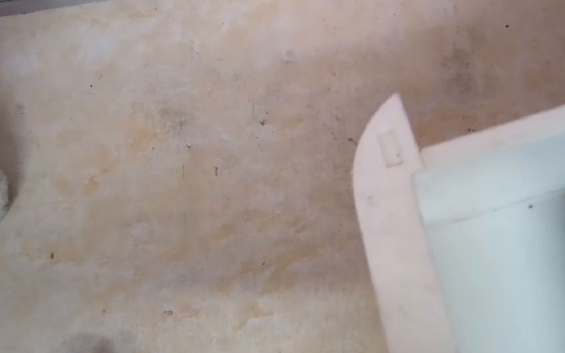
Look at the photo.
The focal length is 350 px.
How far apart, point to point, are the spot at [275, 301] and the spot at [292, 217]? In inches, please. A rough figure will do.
2 inches
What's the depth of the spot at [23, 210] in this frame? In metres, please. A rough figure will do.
0.29 metres
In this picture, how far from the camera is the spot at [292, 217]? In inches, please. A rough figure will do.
9 inches
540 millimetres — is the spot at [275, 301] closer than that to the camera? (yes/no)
yes
